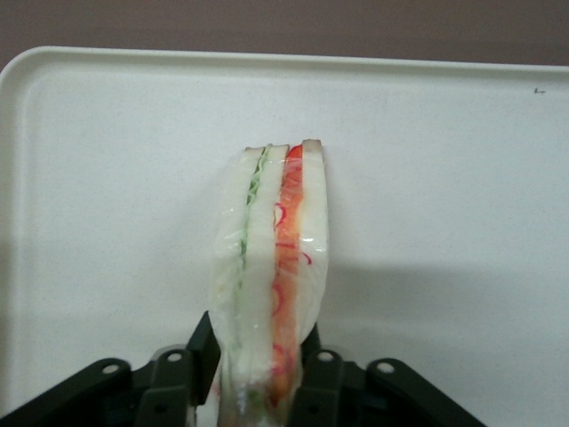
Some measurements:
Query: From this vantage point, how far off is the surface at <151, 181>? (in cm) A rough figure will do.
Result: Approximately 21 cm.
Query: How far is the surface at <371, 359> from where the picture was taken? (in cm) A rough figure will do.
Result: It's about 21 cm away.
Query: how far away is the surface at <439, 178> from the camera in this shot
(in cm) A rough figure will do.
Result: I'd estimate 20 cm.
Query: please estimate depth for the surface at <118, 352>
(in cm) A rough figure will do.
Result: Depth: 21 cm.
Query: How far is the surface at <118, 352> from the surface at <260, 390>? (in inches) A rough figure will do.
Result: Around 5 in, point to point.
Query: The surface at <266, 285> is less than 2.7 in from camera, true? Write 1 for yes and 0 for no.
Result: 0
